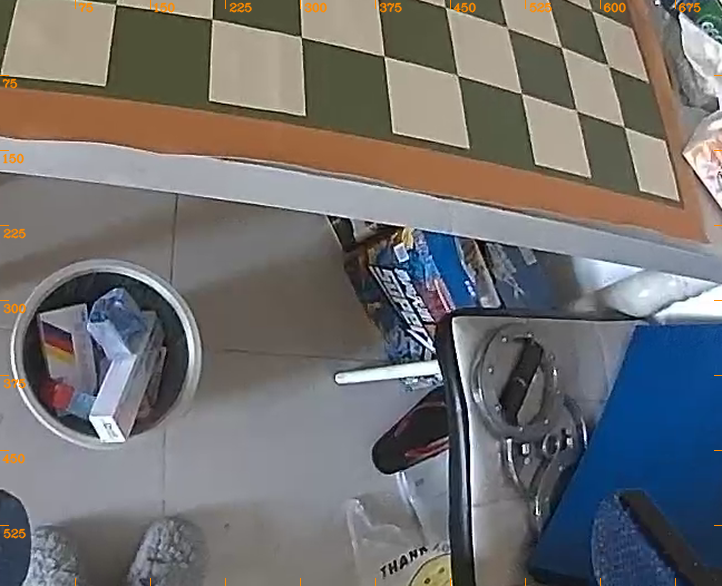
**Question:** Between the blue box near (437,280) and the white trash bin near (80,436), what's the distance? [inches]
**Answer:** 24.0 inches

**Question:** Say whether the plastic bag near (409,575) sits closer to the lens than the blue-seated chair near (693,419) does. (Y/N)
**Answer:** N

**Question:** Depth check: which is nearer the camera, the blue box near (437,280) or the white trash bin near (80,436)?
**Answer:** The white trash bin

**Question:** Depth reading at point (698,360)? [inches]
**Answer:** 36.3 inches

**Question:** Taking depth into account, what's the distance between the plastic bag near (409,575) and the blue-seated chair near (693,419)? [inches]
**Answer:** 22.4 inches

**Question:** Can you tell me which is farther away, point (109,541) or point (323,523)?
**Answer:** Point (323,523)

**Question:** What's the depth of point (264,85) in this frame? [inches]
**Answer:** 19.3 inches

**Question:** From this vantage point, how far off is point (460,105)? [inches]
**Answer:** 22.8 inches

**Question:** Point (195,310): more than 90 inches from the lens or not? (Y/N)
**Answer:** N

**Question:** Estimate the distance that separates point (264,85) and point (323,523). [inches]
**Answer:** 35.5 inches

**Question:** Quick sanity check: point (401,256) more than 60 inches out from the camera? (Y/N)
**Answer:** N

